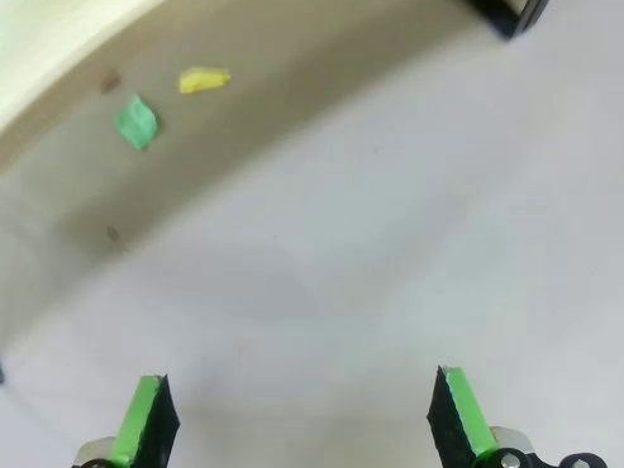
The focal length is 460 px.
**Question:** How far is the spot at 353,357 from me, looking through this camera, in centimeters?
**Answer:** 22.4

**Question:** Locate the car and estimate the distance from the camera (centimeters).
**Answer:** not in frame

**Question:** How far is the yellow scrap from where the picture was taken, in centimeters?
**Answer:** 24.3

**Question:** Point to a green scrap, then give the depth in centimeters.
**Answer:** 136,123, 24.4 centimetres

